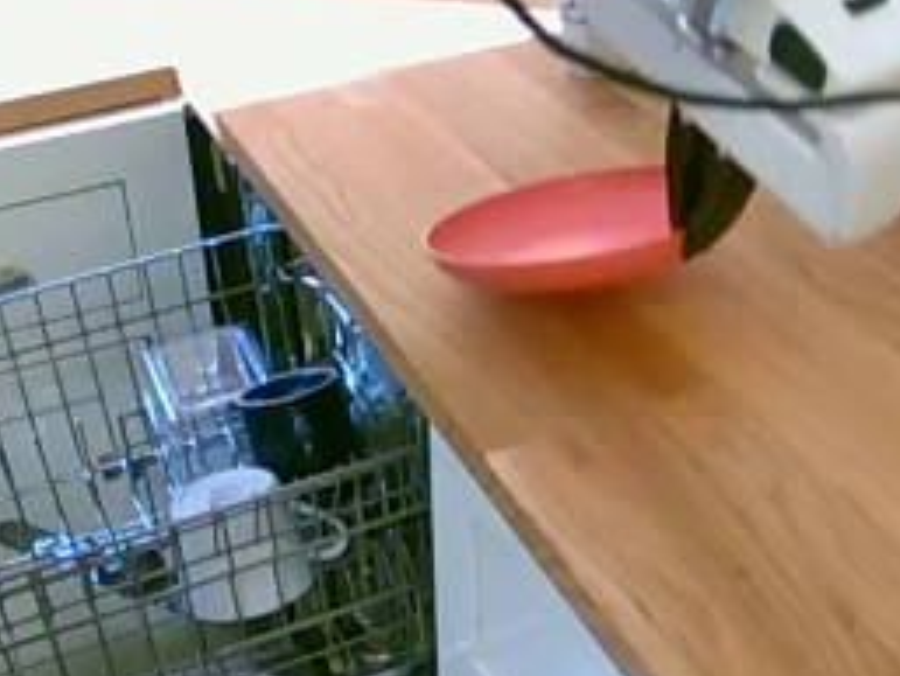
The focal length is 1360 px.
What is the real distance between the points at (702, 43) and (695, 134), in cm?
5.7
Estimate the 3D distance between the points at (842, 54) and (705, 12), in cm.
6.5
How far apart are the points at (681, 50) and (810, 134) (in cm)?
8.4
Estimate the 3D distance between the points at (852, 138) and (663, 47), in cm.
12.8
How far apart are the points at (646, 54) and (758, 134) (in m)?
0.081
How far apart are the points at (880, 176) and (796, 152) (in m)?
0.039
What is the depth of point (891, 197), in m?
0.587
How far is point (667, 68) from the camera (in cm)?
65.7
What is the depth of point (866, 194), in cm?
57.6
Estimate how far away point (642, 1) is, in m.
0.652
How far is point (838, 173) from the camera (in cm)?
57.0
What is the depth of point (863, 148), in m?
0.556
